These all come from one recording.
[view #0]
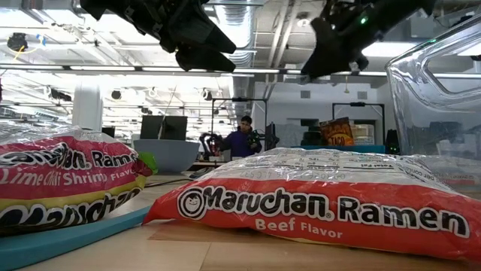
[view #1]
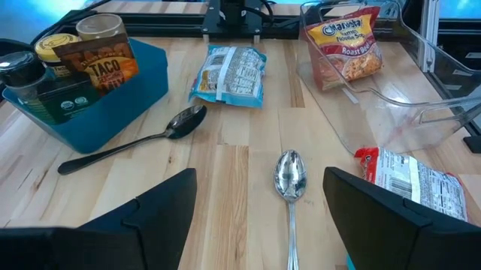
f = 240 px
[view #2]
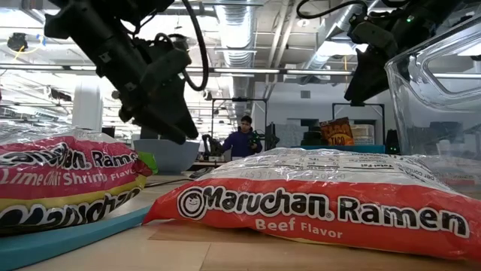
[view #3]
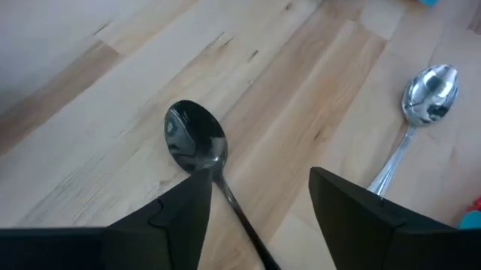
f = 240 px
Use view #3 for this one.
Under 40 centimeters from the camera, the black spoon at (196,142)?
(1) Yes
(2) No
1
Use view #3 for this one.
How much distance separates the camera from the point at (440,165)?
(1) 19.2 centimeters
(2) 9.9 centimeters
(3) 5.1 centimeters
1
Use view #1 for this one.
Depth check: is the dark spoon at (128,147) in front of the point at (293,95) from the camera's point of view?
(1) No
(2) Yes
2
